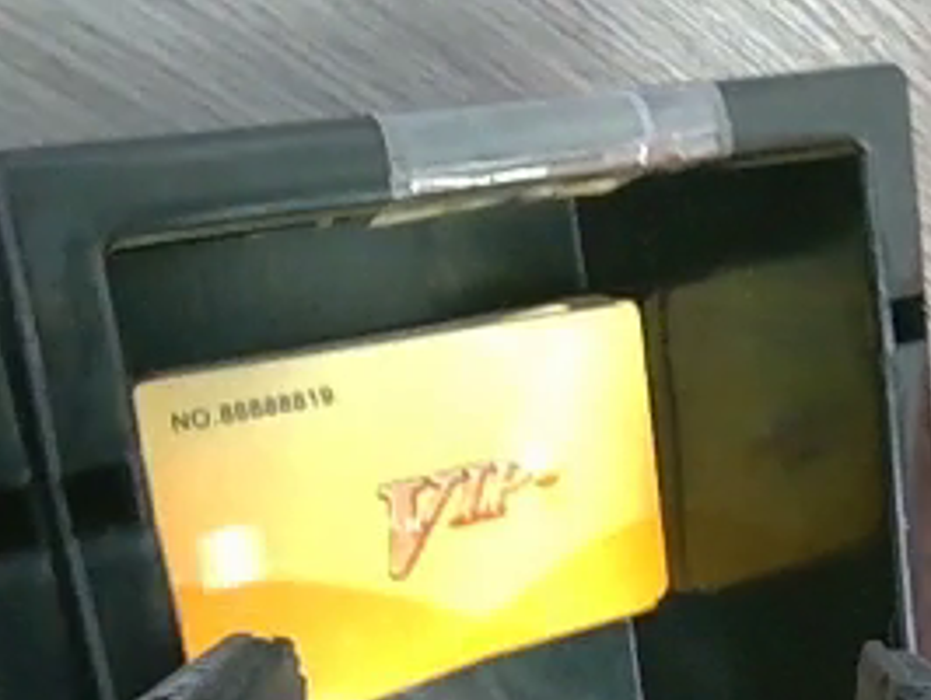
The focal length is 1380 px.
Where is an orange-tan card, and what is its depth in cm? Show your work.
Pixel: (418, 505)
Endpoints: (382, 340), (442, 674)
Size in the image = sqrt((442 - 382)**2 + (674 - 340)**2) = 339 px
Actual size ~ 5.6 cm
Depth = focal length * actual size / size in the image = 1380 * 5.6 / 339 = 22.8 cm
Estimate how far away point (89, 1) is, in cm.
20.5
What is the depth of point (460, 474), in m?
0.22
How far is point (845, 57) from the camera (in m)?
0.28
